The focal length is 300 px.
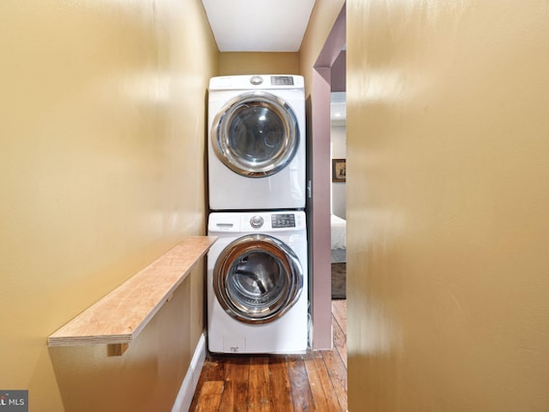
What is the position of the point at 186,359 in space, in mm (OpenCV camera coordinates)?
(-498, 869, 1704)

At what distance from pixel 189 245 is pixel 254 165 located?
2.90 feet

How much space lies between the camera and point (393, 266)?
92cm

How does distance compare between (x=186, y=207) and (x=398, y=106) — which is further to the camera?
(x=186, y=207)

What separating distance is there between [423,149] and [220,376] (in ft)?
6.36

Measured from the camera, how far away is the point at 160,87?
49.2 inches

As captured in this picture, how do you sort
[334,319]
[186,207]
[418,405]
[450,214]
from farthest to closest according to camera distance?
[334,319], [186,207], [418,405], [450,214]

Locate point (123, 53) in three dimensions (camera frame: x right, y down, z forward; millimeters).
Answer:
(-464, -467, 918)

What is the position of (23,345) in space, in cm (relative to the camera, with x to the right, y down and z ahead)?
(-45, 25, 54)

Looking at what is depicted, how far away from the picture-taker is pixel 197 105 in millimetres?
1981

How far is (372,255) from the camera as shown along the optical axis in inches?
42.5

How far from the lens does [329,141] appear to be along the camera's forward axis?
228 cm

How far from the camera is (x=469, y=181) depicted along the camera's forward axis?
59cm

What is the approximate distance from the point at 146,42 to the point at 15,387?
1084 mm

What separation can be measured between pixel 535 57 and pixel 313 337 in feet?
7.26

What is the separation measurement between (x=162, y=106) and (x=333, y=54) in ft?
4.08

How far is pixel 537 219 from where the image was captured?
0.45 meters

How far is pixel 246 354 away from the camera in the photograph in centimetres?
228

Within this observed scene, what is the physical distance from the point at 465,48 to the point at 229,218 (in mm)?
1751

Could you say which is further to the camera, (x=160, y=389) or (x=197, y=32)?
(x=197, y=32)

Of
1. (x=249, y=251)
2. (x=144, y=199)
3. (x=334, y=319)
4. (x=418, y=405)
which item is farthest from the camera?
(x=334, y=319)

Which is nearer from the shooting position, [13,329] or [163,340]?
[13,329]

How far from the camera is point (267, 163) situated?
7.17 feet
